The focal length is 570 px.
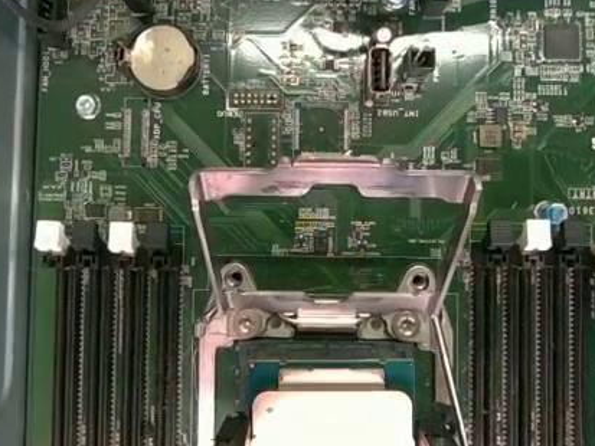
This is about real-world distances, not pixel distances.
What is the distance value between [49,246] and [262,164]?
0.066 meters

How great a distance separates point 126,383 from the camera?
0.567 ft

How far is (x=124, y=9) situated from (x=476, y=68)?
0.111 m

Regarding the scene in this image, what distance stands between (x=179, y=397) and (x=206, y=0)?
0.123 meters

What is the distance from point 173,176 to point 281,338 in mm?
59

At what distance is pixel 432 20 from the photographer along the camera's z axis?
0.175 m

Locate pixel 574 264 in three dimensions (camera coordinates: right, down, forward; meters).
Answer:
(0.079, 0.012, 0.163)

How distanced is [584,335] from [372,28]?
0.112 meters

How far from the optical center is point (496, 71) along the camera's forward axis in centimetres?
17.4

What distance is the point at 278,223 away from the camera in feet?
0.575

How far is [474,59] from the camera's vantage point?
0.573ft

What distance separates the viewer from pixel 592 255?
0.534 feet

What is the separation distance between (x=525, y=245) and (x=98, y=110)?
0.133 metres

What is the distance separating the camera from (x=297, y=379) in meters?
0.158

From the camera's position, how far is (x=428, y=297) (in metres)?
0.170

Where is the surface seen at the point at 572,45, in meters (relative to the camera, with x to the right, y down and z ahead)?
(0.085, -0.055, 0.173)

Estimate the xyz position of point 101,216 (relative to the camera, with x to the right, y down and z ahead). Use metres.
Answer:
(-0.060, -0.002, 0.176)

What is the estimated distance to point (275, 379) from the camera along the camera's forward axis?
0.158 meters
